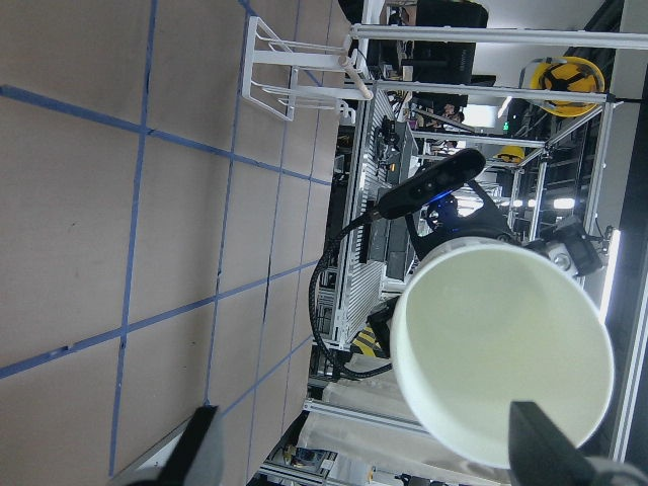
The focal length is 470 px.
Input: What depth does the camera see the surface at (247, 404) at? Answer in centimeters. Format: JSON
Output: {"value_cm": 102.3}
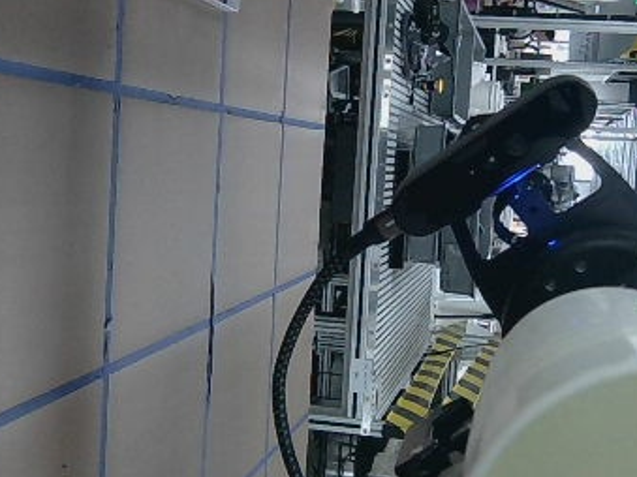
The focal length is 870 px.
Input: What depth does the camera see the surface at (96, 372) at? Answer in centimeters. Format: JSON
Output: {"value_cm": 75.5}
